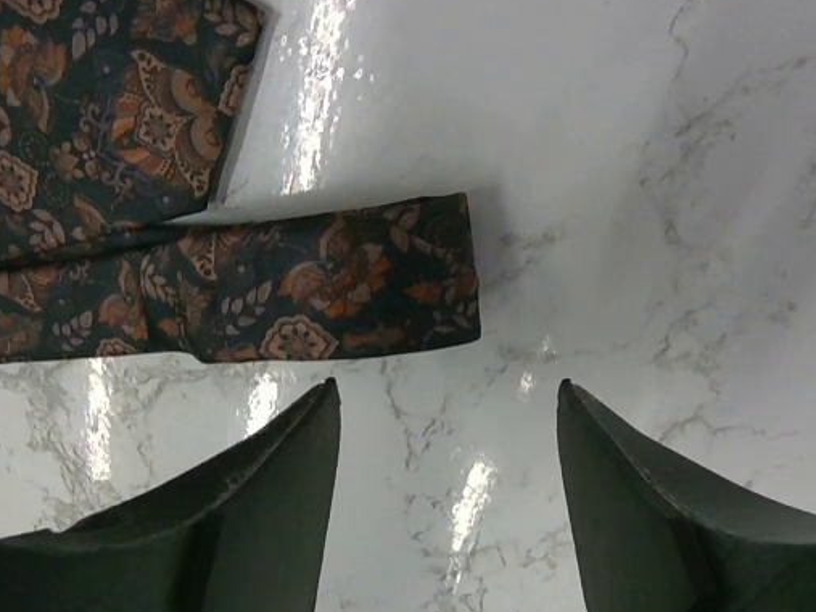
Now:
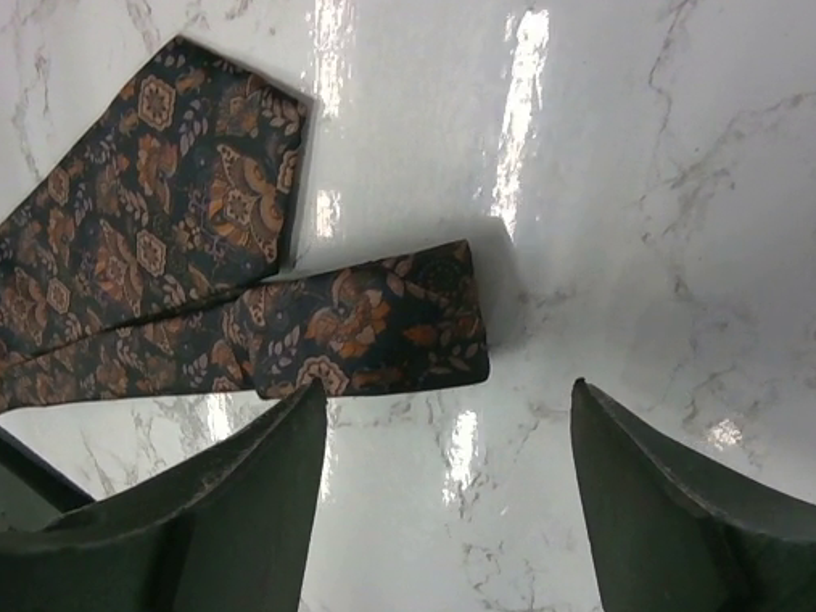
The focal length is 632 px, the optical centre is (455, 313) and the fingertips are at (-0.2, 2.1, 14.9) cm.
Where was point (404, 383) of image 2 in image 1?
[407, 343]
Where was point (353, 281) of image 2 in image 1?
[348, 233]
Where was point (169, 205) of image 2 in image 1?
[48, 120]
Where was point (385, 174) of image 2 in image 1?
[358, 102]
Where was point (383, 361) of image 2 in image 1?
[381, 321]
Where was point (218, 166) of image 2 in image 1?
[130, 76]
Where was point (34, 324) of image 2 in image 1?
out of view
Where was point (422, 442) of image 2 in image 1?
[369, 392]
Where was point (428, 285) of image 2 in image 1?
[435, 240]
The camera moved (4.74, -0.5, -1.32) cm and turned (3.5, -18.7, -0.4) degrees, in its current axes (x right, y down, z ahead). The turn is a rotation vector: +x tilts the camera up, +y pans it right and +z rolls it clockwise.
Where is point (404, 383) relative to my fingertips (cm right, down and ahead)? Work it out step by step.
Same point in image 1: (407, 343)
Lens distortion: small
Corrected for the turn = (407, 343) rotated by (-3.5, 18.7, 0.4) degrees = (617, 384)
Parallax in x = 617 − 404 = 213 px
Pixels from centre = 617 − 455 = 162 px
Depth = (focal length × move right − pixels from centre × move ahead) / parallax = (632 × 4.74 − 162 × (-1.32)) / 213 = (2995.68 − (-213.84)) / 213 = 3209.52 / 213 = 15.1 cm
Right of the camera = (x − centre x) × depth / focal length = (404 − 455) × 15.1 / 632 = -1.2 cm
Down from the camera = (y − centre y) × depth / focal length = (383 − 313) × 15.1 / 632 = 1.7 cm
From the fingertips = (right, down, depth) − fingertips = (-1.2, 1.7, 15.1) − (-0.2, 2.1, 14.9) = (-1.0, -0.4, 0.2) cm
Between the fingers? yes
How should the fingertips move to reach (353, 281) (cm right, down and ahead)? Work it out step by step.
Same point in image 1: (348, 233)
Lens distortion: small
Corrected for the turn = (348, 233) rotated by (-3.5, 18.7, 0.4) degrees = (557, 272)
Parallax in x = 557 − 353 = 204 px
Pixels from centre = 557 − 455 = 102 px
Depth = (focal length × move right − pixels from centre × move ahead) / parallax = (632 × 4.74 − 102 × (-1.32)) / 204 = (2995.68 − (-134.64)) / 204 = 3130.32 / 204 = 15.3 cm
Right of the camera = (x − centre x) × depth / focal length = (353 − 455) × 15.3 / 632 = -2.5 cm
Down from the camera = (y − centre y) × depth / focal length = (281 − 313) × 15.3 / 632 = -0.8 cm
From the fingertips = (right, down, depth) − fingertips = (-2.5, -0.8, 15.3) − (-0.2, 2.1, 14.9) = (-2.3, -2.9, 0.4) cm
Between the fingers? no
